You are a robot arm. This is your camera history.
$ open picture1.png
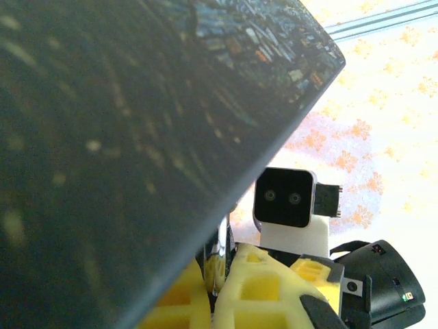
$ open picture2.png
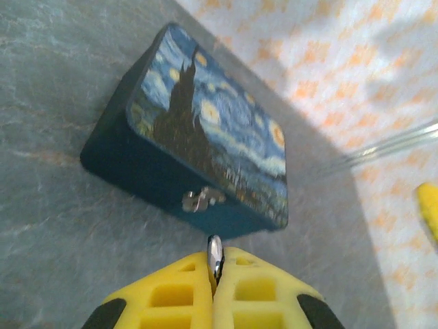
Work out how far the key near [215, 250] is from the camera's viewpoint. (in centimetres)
8.3 cm
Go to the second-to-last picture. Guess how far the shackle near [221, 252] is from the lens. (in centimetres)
7.6 cm
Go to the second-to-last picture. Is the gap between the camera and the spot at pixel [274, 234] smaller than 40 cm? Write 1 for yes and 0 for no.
1
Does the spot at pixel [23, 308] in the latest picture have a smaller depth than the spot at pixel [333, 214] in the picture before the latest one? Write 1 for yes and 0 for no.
1
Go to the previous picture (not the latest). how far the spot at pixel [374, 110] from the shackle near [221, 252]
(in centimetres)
76.3 cm
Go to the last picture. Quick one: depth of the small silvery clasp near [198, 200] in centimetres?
20.4 cm
